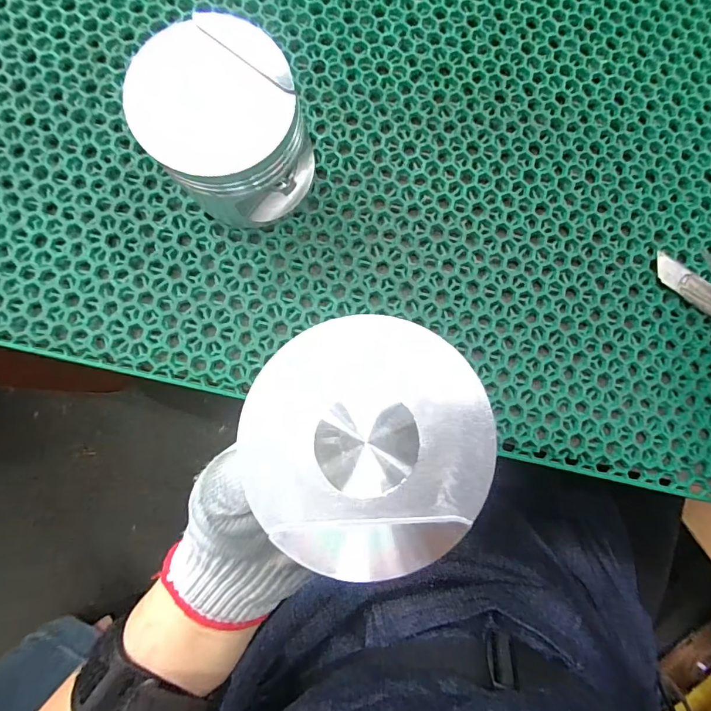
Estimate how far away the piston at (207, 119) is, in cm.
23.1
